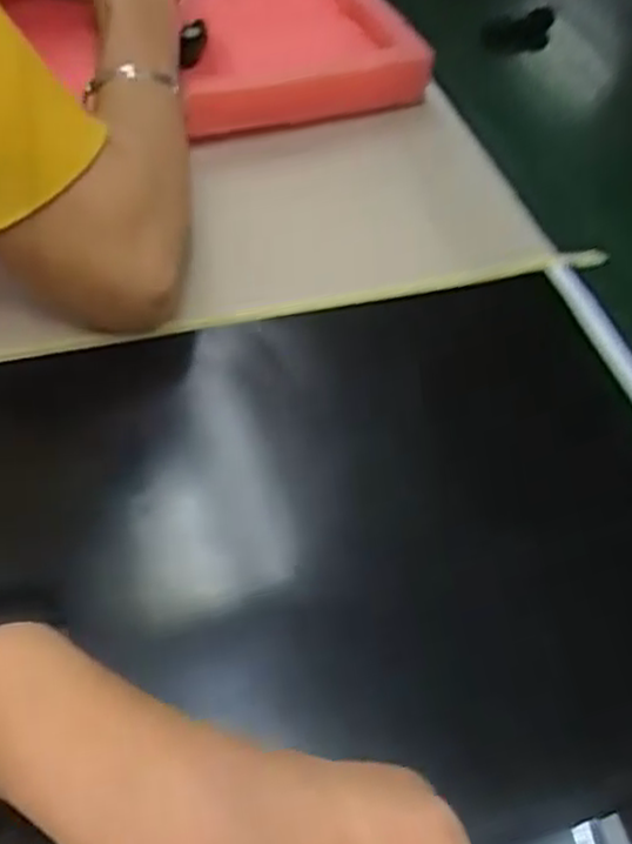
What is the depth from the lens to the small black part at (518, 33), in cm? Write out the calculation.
Opposite edges: (481, 40), (554, 21)
Actual size across the view ~ 6.4 cm
Size in pixels = sqrt((554 - 481)**2 + (40 - 21)**2) = 75 px
Focal length ~ 820 px
Distance = focal length * actual size / size in pixels = 820 * 6.4 / 75 = 70.0 cm
